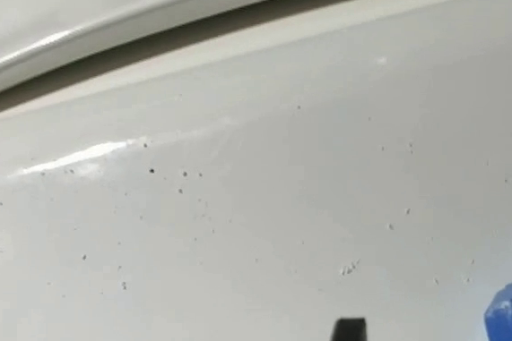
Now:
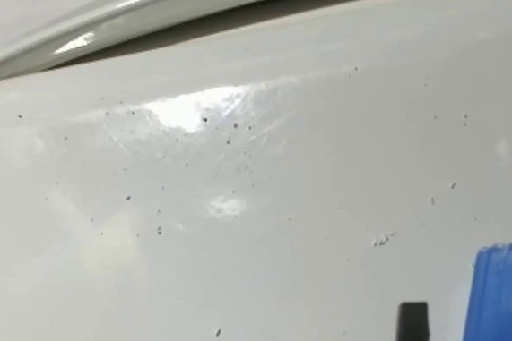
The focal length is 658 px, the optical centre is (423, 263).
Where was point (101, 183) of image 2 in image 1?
[49, 243]
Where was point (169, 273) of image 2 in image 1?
[140, 323]
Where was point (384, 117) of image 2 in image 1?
[332, 151]
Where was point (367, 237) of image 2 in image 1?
[332, 266]
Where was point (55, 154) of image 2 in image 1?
out of view
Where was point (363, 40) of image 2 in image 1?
[300, 76]
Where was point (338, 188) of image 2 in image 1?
[298, 223]
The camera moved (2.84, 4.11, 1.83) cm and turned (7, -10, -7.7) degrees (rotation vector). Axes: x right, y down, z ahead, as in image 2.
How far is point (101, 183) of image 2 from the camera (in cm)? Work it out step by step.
Match in image 1: (49, 243)
Lens distortion: small
Corrected for the turn = (49, 243) rotated by (-7, 10, 7.7) degrees = (189, 283)
Shift in y = 283 − 183 = 100 px
Pixels from centre = 283 − 263 = 20 px
Depth = (focal length × move down − pixels from centre × move ahead) ÷ shift = (658 × 4.11 − 20 × 1.83) ÷ 100 = (2704.38 − 36.6) ÷ 100 = 2667.78 ÷ 100 = 26.7 cm
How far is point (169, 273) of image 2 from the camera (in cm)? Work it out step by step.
Match in image 1: (140, 323)
Lens distortion: small
Corrected for the turn = (140, 323) rotated by (-7, 10, 7.7) degrees = (254, 370)
Shift in y = 370 − 273 = 97 px
Pixels from centre = 370 − 263 = 107 px
Depth = (focal length × move down − pixels from centre × move ahead) ÷ shift = (658 × 4.11 − 107 × 1.83) ÷ 97 = (2704.38 − 195.81) ÷ 97 = 2508.57 ÷ 97 = 25.9 cm
